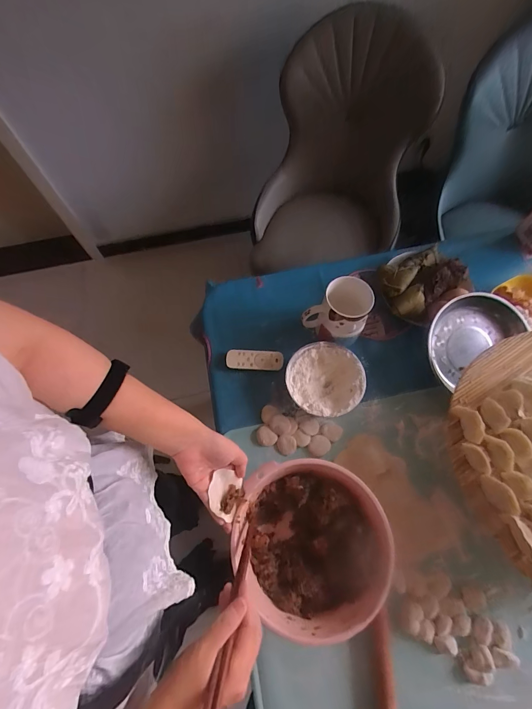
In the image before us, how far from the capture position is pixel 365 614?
16.22 inches

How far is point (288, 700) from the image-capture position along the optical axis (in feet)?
1.45

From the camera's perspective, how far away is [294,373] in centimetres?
59.2

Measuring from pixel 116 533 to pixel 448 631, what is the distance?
482mm

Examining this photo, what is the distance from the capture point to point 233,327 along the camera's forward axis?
0.65m

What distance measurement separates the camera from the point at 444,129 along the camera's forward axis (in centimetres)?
130.9

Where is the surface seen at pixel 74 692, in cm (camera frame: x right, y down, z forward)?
(-12.7, 22.6, 21.4)

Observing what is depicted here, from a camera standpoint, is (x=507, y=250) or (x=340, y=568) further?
(x=507, y=250)

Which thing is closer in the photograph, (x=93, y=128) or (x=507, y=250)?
(x=507, y=250)

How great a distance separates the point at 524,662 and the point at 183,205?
1508 millimetres

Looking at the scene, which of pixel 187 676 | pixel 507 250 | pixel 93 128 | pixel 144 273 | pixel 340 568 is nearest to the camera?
pixel 187 676

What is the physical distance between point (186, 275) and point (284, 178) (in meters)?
0.87

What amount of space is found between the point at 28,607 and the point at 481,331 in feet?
2.42

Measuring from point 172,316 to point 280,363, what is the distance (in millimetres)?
1453

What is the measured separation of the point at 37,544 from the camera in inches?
7.61

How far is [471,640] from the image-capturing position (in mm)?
465

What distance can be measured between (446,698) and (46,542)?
58.2 cm

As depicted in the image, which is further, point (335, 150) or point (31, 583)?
point (335, 150)

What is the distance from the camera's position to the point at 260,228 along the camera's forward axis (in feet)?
3.37

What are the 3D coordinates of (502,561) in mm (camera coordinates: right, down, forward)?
(369, 324, 502)

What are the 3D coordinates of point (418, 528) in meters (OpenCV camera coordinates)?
(0.246, 0.280, 0.516)

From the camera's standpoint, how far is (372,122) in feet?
3.15

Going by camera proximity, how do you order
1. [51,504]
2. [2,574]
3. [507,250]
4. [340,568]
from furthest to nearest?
[507,250]
[340,568]
[51,504]
[2,574]
